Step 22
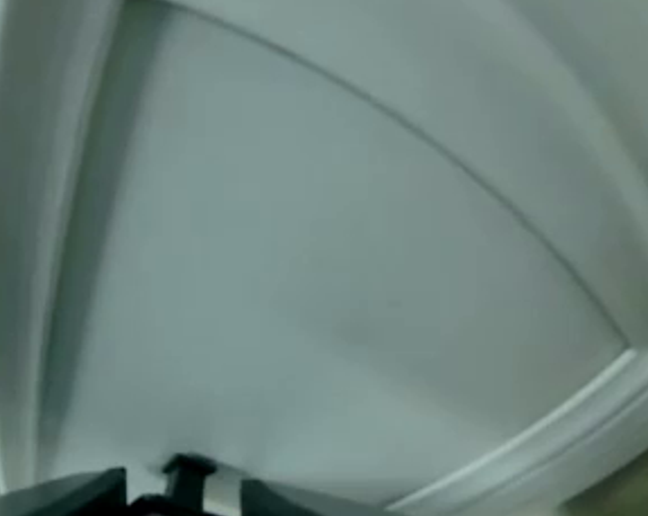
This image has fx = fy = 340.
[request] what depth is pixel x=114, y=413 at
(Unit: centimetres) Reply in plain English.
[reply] The z-distance from the camera to pixel x=114, y=413 is 7.1 centimeters.
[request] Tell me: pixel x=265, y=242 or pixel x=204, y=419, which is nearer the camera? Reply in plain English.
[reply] When pixel x=265, y=242 and pixel x=204, y=419 are compared by distance to the camera, the closer is pixel x=265, y=242.
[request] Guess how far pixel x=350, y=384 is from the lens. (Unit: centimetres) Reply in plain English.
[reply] The distance between the lens and pixel x=350, y=384 is 7.5 centimeters.
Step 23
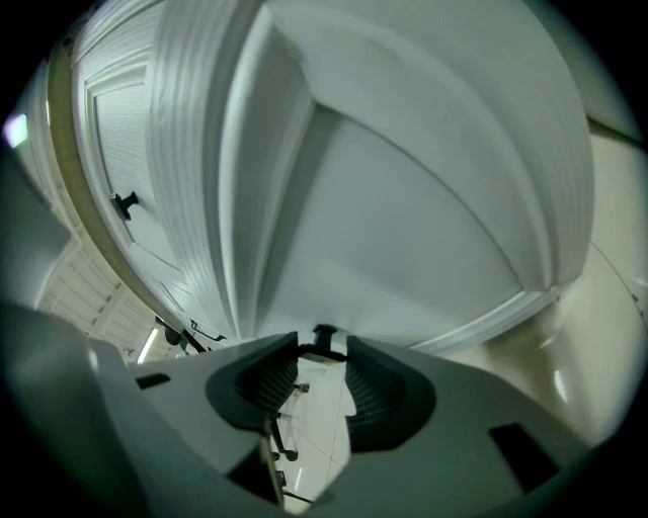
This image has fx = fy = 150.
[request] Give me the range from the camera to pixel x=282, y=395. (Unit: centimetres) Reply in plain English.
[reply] Pixel x=282, y=395 appears at a camera distance of 7.2 centimeters.
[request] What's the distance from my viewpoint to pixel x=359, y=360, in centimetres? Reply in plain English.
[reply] The distance between the camera and pixel x=359, y=360 comes out to 8.1 centimeters.
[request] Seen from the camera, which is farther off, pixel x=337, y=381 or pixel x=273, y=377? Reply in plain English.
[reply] Out of pixel x=337, y=381 and pixel x=273, y=377, the one further from the camera is pixel x=337, y=381.
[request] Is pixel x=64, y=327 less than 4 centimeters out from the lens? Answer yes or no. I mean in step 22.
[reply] no
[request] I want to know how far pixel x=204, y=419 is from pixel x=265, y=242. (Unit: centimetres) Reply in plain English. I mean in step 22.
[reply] The distance from pixel x=204, y=419 to pixel x=265, y=242 is 5.2 centimeters.
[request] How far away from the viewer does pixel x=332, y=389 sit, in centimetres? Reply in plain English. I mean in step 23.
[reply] Pixel x=332, y=389 is at a depth of 55.9 centimeters.
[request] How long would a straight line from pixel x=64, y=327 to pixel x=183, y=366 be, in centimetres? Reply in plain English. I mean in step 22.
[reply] The segment joining pixel x=64, y=327 and pixel x=183, y=366 has a length of 2.8 centimeters.
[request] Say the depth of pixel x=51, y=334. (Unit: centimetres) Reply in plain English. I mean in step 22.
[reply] The distance between the lens and pixel x=51, y=334 is 5.6 centimeters.
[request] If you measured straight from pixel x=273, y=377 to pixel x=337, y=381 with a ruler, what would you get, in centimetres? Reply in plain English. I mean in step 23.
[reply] Between pixel x=273, y=377 and pixel x=337, y=381, the distance is 68.7 centimeters.
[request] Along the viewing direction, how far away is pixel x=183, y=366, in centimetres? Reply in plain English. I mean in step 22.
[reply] The distance between the camera and pixel x=183, y=366 comes out to 6.6 centimeters.
